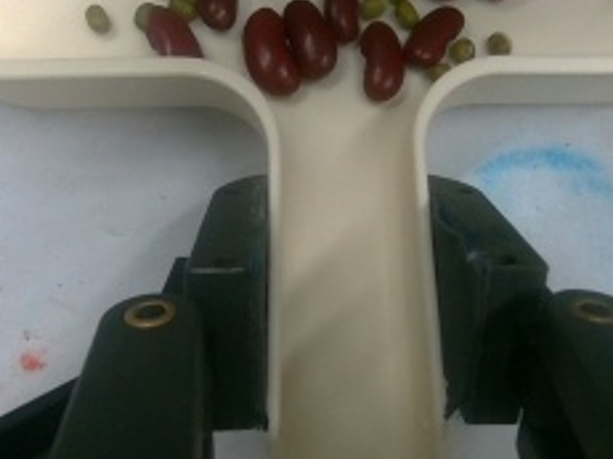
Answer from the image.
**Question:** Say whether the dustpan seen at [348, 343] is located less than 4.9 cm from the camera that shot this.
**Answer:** no

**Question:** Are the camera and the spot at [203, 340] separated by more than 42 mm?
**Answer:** yes

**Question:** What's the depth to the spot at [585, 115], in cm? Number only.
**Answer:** 11.8

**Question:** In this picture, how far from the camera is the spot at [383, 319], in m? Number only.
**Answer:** 0.098

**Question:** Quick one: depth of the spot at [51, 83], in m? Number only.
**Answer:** 0.094

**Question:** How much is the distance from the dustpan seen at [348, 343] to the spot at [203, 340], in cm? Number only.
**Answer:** 3.4

